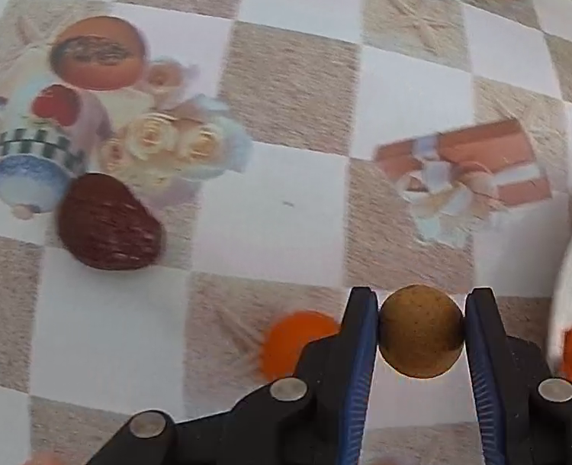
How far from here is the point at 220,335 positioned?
0.612ft

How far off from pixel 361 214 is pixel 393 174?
0.086 ft

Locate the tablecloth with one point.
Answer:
(285,66)

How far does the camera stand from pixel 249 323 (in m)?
0.190

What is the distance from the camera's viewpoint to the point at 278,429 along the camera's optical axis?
0.076m

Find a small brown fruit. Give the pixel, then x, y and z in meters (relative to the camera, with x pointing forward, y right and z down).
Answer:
(419, 330), at (0.115, 0.033, 0.026)

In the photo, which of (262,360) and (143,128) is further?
(143,128)

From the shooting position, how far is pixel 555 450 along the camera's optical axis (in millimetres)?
63

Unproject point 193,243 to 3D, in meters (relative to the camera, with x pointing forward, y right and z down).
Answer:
(0.194, -0.039, 0.005)

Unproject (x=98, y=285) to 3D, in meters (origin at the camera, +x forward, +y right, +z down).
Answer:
(0.182, -0.079, 0.023)

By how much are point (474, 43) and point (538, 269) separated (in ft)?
0.447

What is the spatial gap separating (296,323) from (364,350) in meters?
0.072

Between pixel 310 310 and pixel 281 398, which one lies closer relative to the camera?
pixel 281 398

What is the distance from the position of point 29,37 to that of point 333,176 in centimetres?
17.2

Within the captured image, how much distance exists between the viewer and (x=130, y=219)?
0.168 metres

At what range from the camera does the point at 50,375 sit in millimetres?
169

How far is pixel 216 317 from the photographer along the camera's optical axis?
188mm

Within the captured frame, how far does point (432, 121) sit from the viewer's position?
223 mm
